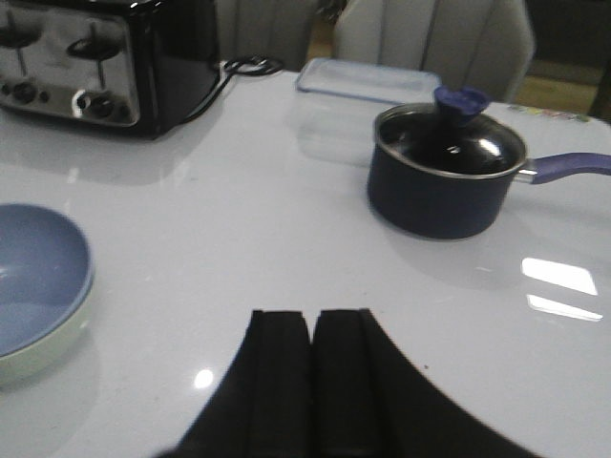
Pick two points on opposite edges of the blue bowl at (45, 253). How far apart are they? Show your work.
True size ≈ 12.7 cm
Edges: (46, 209), (46, 364)
Size in the image = 364 - 209 = 155 px
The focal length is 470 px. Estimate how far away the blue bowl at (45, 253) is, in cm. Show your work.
Depth = focal length × true size / size in the image = 470 × 12.7 / 155 = 38.5 cm
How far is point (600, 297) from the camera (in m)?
0.482
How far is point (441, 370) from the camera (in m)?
0.397
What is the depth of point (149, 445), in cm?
33.0
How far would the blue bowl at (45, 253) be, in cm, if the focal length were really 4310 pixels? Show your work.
Depth = focal length × true size / size in the image = 4310 × 12.7 / 155 = 353.1 cm
